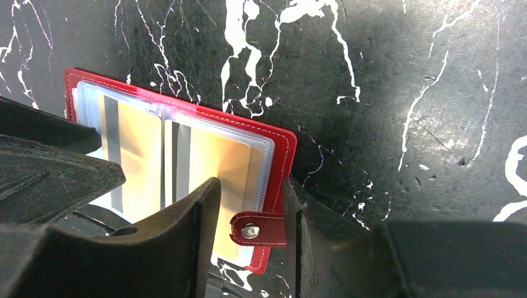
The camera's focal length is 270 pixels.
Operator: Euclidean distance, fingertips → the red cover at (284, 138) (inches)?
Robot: 1.3
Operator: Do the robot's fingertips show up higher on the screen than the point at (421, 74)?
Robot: no
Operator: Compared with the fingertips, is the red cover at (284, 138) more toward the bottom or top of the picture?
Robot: top
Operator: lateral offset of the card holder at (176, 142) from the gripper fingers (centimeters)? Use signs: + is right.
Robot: -4.4
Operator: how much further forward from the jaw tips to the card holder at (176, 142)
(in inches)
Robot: 1.0
